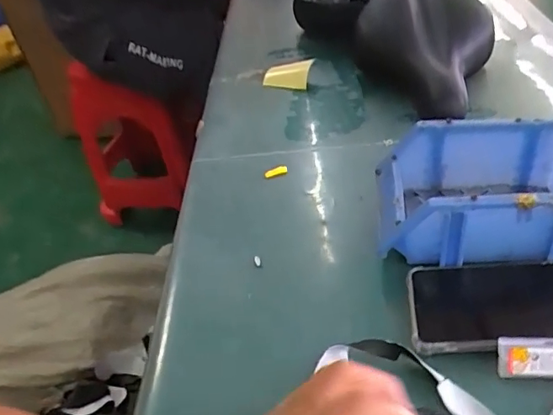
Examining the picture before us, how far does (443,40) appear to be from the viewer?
822 mm

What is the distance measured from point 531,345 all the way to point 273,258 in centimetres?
22.6

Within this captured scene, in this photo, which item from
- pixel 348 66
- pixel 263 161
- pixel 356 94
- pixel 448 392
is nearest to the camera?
pixel 448 392

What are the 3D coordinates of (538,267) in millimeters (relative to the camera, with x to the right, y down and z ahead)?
(218, 50, 396)

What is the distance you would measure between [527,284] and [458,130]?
15.1 centimetres

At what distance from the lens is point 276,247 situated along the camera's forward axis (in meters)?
0.467

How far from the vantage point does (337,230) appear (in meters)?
0.475

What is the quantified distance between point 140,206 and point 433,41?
1183 millimetres

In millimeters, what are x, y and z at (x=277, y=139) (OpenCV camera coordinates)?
(3, -80, 605)

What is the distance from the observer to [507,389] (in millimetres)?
325

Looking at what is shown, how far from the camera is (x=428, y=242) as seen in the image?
0.399 m

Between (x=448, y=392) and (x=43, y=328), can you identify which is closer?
(x=448, y=392)

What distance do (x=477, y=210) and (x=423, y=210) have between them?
41mm

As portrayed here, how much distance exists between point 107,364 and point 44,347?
4.11 inches

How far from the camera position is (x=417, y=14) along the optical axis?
0.771 m

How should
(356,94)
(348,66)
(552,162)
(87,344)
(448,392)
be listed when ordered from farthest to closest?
(87,344) → (348,66) → (356,94) → (552,162) → (448,392)

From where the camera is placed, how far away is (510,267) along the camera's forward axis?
40.4cm

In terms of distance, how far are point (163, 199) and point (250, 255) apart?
4.100 feet

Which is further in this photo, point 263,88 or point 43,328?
point 43,328

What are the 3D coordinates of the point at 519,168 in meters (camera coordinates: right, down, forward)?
(0.235, -0.038, 0.464)

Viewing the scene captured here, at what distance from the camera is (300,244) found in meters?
0.469

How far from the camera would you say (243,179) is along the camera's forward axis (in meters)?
0.557

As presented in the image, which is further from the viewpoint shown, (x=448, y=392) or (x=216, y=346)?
(x=216, y=346)
